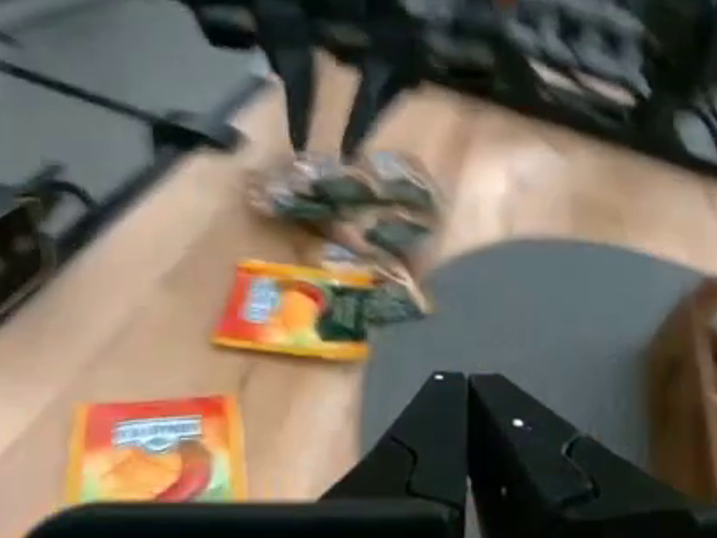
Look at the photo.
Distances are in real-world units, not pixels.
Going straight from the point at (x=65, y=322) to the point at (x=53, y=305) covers 0.014 m.
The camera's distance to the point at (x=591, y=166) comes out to 0.540 m.
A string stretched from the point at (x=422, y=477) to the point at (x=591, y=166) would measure 0.541 m.
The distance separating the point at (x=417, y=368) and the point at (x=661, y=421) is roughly 0.137 m.
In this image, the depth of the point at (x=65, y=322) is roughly 0.283 m.
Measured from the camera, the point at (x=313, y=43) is 0.326 m away.
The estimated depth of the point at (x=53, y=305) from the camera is 0.290 m.
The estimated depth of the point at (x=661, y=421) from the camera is 0.292 m.
